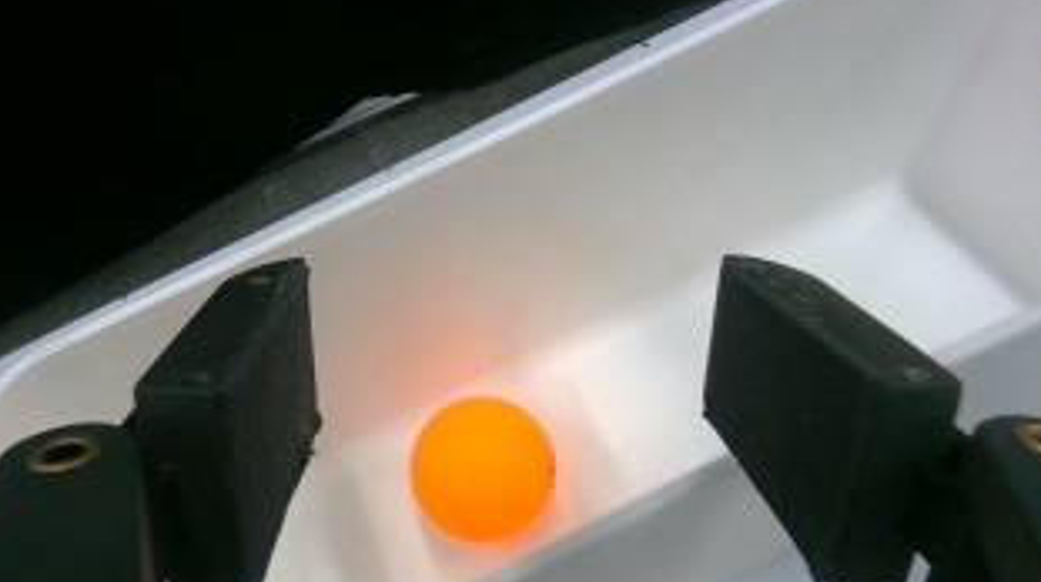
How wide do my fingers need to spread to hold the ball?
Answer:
Somewhere near 4.2 cm.
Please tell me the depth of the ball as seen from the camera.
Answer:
I'd say 20.4 cm.
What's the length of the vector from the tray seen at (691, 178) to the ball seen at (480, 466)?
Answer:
The distance is about 10.1 cm.
